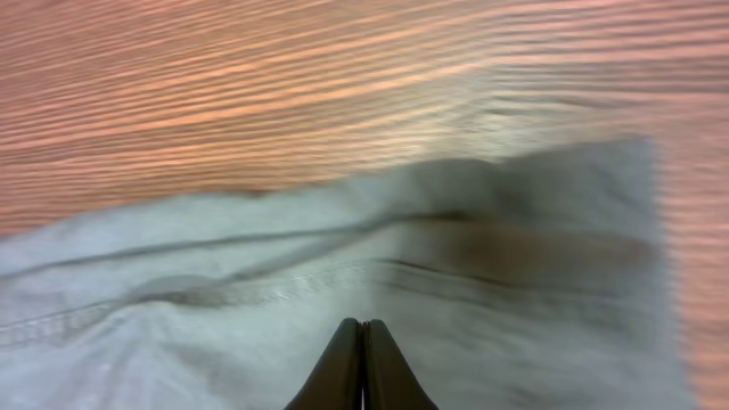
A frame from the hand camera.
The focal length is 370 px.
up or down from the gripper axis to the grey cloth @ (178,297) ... down
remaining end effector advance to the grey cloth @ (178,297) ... 80 mm
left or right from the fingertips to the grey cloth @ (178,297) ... left
